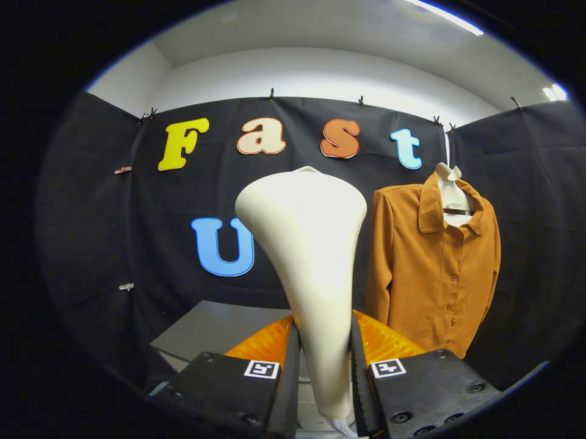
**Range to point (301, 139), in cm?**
It's about 91.1 centimetres away.

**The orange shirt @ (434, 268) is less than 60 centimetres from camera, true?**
Yes

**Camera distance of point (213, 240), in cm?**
Point (213, 240) sits about 87.1 centimetres away.

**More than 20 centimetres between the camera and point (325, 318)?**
No

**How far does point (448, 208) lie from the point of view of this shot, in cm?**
It's about 36.4 centimetres away.

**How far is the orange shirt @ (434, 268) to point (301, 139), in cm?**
Estimated: 85.2 centimetres.

